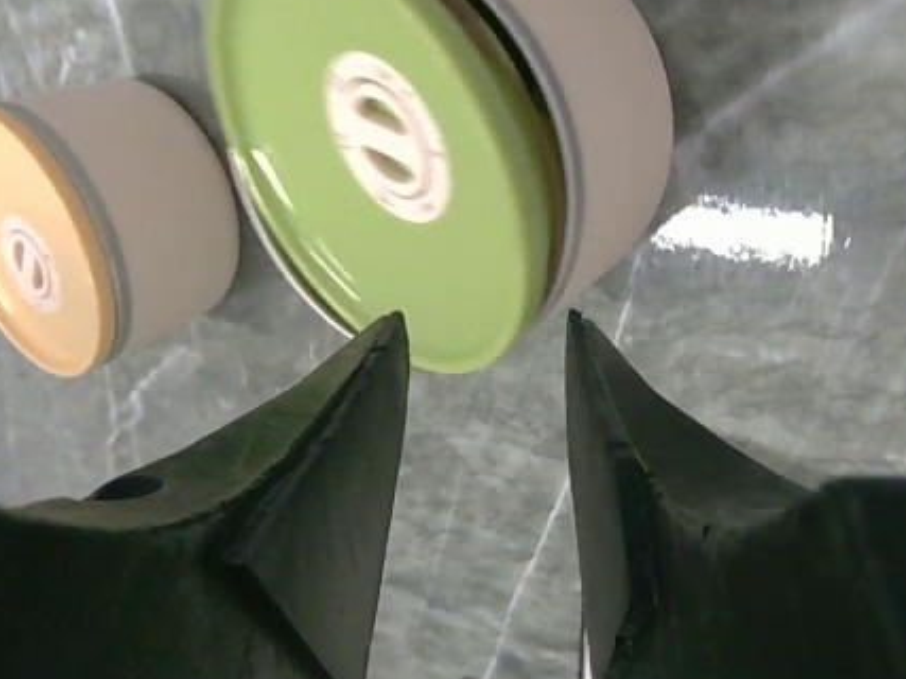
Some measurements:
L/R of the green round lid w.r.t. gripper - Left.
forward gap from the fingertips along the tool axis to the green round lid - 6.1 centimetres.
